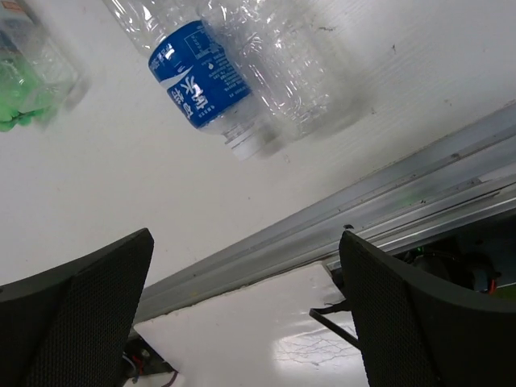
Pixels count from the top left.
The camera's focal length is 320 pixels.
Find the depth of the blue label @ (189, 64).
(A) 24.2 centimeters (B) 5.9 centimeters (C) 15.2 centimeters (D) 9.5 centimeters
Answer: A
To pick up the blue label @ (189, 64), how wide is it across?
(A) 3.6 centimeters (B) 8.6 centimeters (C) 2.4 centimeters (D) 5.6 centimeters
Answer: D
